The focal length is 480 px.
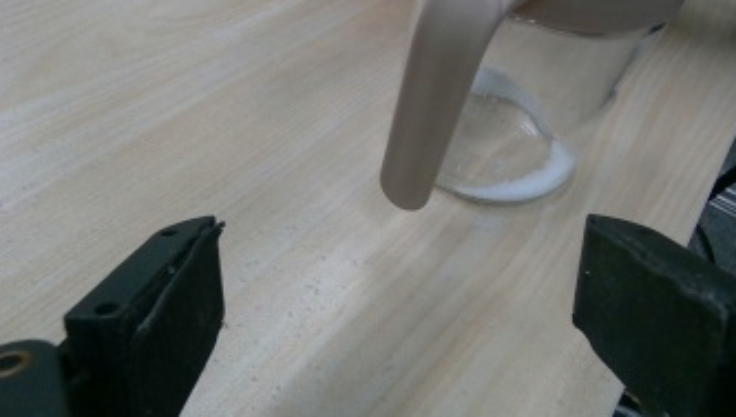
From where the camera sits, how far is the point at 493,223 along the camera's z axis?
0.182 metres

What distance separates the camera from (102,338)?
60mm

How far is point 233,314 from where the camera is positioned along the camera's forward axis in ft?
0.478

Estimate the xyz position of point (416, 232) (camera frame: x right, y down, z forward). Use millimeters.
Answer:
(18, 9, 175)

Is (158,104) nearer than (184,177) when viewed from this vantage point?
No

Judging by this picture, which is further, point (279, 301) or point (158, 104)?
point (158, 104)

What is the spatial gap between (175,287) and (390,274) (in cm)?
9.7

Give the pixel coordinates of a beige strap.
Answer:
[440, 84]

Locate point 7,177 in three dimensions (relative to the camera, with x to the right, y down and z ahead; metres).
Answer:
(-0.126, -0.011, 0.164)

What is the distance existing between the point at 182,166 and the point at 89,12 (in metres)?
0.119

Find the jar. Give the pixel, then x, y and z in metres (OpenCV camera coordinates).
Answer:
(540, 98), at (0.054, -0.035, 0.150)

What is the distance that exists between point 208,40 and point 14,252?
13.0 cm

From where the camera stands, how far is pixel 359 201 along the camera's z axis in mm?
180

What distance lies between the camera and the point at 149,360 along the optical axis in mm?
65

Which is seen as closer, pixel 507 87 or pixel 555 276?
pixel 507 87

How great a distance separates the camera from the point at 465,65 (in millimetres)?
114

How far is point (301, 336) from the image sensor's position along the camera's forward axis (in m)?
0.144

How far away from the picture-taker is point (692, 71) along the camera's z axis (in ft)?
0.886

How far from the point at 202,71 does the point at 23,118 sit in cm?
7.2
